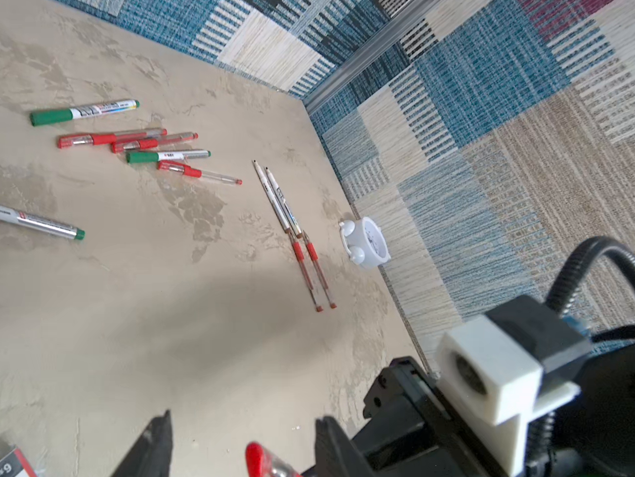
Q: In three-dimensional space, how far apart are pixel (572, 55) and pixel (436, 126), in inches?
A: 8.9 in
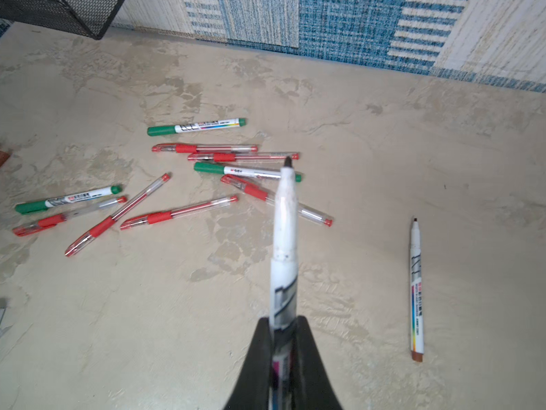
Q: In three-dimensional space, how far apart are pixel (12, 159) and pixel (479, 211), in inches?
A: 25.6 in
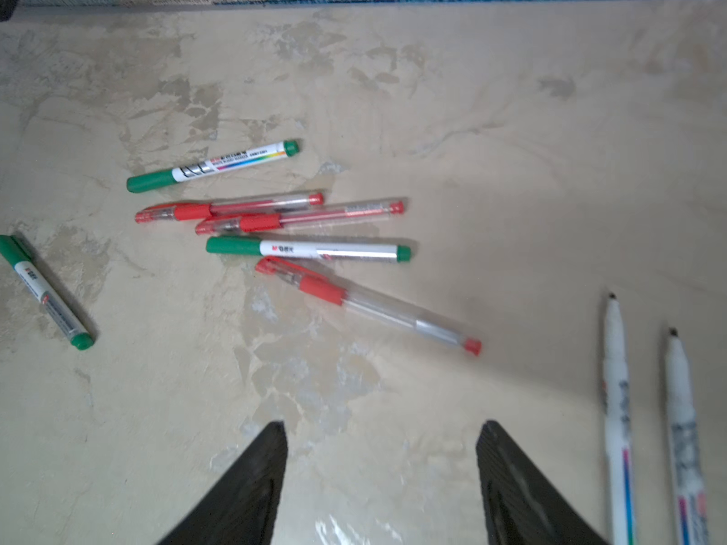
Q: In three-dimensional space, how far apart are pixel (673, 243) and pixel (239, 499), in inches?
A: 8.8 in
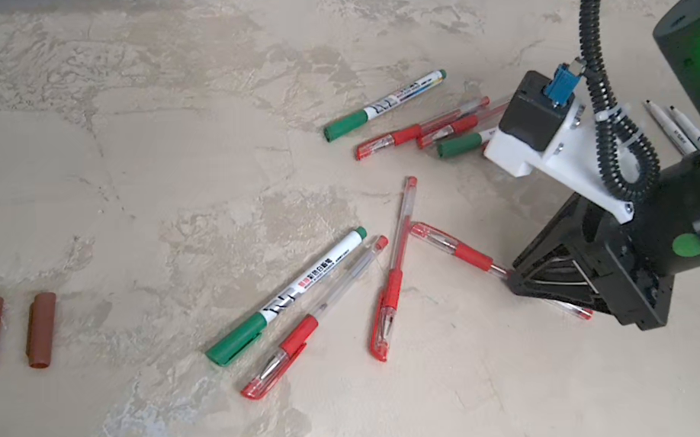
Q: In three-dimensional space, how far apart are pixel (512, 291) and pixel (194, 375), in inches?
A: 9.3 in
